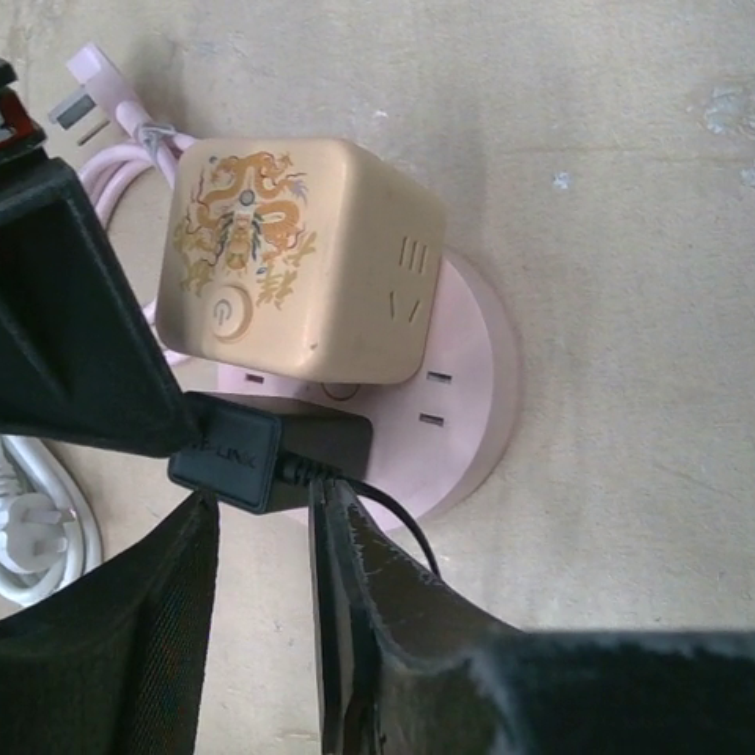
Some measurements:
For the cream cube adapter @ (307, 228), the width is 7 cm.
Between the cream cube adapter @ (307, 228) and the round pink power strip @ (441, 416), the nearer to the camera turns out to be the cream cube adapter.
